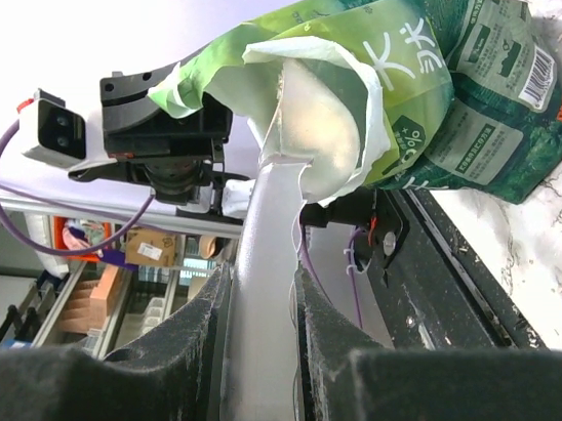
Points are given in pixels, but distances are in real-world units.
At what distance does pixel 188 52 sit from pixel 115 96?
1.409ft

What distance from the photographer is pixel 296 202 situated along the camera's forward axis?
0.520 ft

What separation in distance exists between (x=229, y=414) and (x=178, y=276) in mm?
2991

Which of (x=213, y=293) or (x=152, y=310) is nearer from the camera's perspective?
(x=213, y=293)

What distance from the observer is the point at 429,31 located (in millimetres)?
244

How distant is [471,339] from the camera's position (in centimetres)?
32.5

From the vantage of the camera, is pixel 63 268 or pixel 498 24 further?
pixel 63 268

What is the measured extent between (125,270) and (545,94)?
288.6 cm

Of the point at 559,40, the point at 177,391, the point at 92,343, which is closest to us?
the point at 177,391

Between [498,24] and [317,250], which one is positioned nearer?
[498,24]

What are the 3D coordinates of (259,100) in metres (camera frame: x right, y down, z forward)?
(-0.012, -0.064, 0.236)

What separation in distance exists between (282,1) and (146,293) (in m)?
2.622

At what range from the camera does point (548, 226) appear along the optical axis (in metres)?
0.264

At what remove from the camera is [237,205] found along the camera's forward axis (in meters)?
0.652

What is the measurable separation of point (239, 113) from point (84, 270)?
2806 mm

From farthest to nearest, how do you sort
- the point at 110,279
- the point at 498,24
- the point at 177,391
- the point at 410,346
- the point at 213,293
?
the point at 110,279, the point at 410,346, the point at 498,24, the point at 213,293, the point at 177,391

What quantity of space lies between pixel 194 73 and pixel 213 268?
2696mm

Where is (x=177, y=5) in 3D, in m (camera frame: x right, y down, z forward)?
(-0.169, -0.336, 0.665)

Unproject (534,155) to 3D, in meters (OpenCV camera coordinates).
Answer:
(0.170, -0.037, 0.267)

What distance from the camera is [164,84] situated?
26.0 cm

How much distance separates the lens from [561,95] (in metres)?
0.260

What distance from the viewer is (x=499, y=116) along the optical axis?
0.873 ft

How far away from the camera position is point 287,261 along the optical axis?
135mm
